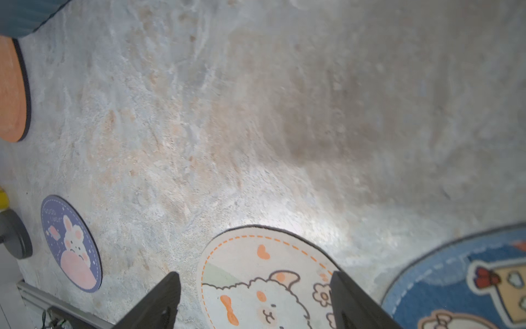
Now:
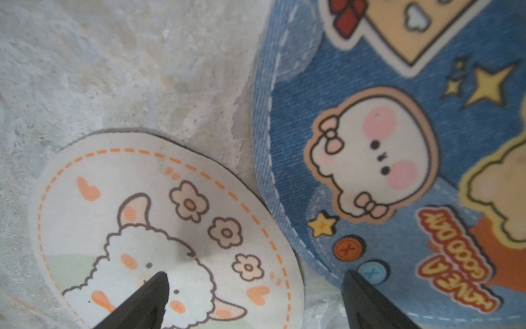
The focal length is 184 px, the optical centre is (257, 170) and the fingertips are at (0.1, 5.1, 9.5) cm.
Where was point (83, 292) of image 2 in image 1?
[217, 291]
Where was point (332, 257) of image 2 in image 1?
out of view
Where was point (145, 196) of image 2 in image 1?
[297, 276]
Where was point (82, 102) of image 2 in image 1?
[288, 214]
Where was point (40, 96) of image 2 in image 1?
[264, 198]
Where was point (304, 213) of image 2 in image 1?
out of view
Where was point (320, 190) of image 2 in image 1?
out of view
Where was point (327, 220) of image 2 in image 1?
out of view
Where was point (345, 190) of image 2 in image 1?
out of view
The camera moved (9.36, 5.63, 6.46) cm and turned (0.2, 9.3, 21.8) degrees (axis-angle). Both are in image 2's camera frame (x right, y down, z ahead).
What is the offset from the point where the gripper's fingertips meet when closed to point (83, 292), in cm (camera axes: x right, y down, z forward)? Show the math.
In image 1: (217, 291)
Lens distortion: small
Without the rotation = (217, 291) rotated by (-0.2, -9.3, -21.8) degrees = (236, 307)
Parallax in x = 236 − 83 = 153 px
Pixels from centre = 236 − 257 = -21 px
Depth = (focal length × move right − pixels from centre × move ahead) / parallax = (184 × 9.36 − (-21) × 6.46) / 153 = (1722.24 − (-135.66)) / 153 = 1857.9 / 153 = 12.1 cm
Right of the camera ≈ -11.4 cm
Down from the camera ≈ 7.4 cm
Offset = (right, down, depth) − fingertips = (-11.4, 7.4, 12.1) − (0.1, 5.1, 9.5) = (-11.5, 2.3, 2.6) cm
Between the fingers? no
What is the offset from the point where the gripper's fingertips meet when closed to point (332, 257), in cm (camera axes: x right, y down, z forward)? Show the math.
In image 1: out of view, so can't triangulate
Estimated depth ≈ 8.8 cm
Right of the camera ≈ 3.6 cm
Down from the camera ≈ 3.9 cm
Offset = (right, down, depth) − fingertips = (3.6, 3.9, 8.8) − (0.1, 5.1, 9.5) = (3.5, -1.2, -0.7) cm
Between the fingers? maybe
